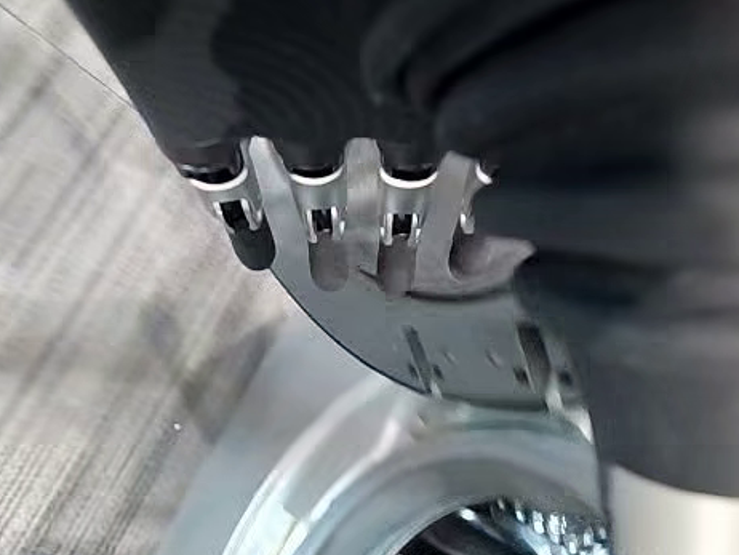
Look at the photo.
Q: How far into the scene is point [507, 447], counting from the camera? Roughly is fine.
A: The depth is 11 inches.
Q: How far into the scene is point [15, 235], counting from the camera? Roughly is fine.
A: The depth is 20 inches.
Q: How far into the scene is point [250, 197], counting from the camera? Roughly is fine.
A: The depth is 6 inches.
